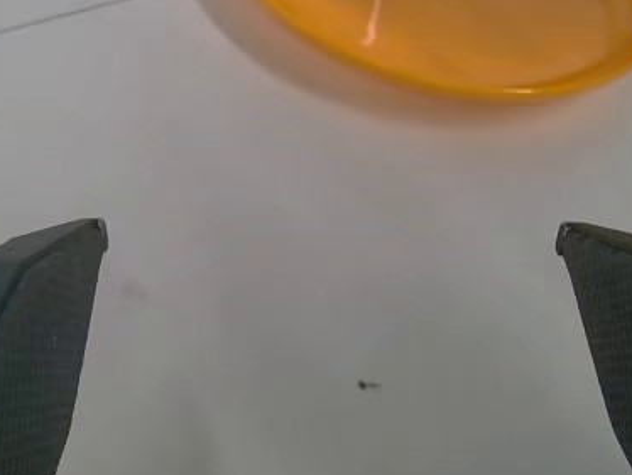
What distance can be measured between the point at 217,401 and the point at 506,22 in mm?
208

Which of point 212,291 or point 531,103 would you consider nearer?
point 212,291

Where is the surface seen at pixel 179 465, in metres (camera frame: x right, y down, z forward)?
(-0.031, 0.051, 0.152)

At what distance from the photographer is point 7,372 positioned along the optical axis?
2.65 inches

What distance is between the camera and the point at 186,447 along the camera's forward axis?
15.6cm

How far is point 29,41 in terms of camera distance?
0.24m

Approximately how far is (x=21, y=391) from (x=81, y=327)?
0.066 ft

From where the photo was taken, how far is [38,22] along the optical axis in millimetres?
247

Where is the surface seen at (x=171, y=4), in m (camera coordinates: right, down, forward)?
(-0.059, -0.095, 0.264)

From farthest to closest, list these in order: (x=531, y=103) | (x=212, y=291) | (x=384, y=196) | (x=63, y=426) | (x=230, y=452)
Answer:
(x=531, y=103), (x=384, y=196), (x=212, y=291), (x=230, y=452), (x=63, y=426)

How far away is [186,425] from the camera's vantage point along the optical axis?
16.0cm

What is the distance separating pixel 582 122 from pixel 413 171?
79 mm

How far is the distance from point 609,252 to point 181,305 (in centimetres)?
12.0

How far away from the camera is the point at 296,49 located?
260 millimetres

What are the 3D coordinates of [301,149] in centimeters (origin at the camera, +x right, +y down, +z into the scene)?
(-0.5, -3.0, 23.0)

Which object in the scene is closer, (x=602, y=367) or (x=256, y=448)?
(x=602, y=367)

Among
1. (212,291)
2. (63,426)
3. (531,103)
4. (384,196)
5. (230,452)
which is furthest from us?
(531,103)

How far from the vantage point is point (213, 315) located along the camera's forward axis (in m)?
0.18

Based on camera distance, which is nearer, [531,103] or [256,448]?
[256,448]

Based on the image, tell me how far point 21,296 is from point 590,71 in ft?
0.81

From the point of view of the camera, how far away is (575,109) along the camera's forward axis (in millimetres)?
267

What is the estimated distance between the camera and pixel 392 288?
198 mm

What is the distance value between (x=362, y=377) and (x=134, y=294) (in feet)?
0.21
